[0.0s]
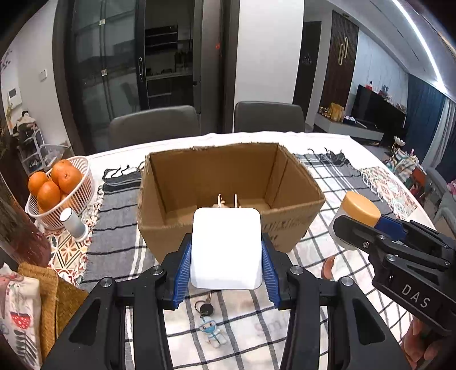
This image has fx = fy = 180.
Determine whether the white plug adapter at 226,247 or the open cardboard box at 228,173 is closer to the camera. the white plug adapter
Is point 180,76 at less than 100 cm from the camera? no
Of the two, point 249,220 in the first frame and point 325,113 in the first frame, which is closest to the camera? point 249,220 in the first frame
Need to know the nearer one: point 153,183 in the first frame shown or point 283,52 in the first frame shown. point 153,183 in the first frame shown
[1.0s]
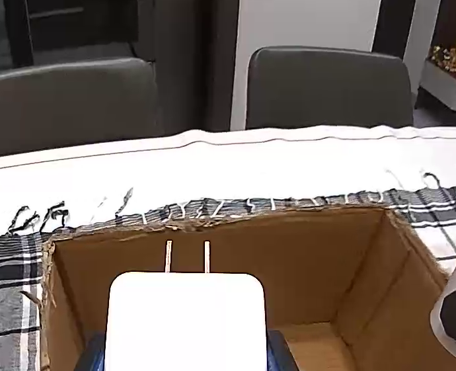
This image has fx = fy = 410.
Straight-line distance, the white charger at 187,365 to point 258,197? roughly 41.7 cm
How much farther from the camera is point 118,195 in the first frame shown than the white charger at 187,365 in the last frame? 29.6 cm
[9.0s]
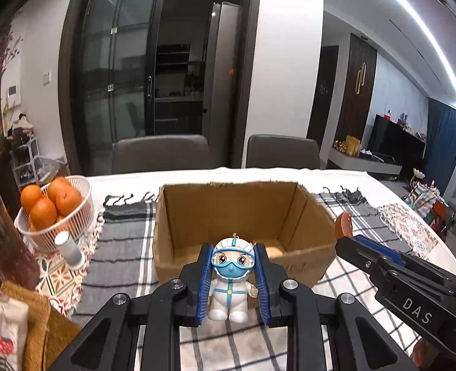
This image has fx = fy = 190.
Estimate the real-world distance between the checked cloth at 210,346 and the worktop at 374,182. roughly 98.8 cm
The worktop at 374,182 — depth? roughly 76.3 cm
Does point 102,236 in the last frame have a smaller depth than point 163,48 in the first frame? yes
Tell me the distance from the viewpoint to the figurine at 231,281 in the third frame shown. roughly 9.5 cm
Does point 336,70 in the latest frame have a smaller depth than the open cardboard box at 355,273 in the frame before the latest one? no
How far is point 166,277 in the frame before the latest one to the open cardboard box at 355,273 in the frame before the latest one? roughly 24.0 cm
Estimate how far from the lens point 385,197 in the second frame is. roughly 53.8 cm
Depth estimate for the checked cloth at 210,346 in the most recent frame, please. roughly 19.7 cm
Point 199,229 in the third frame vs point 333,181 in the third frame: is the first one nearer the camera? yes
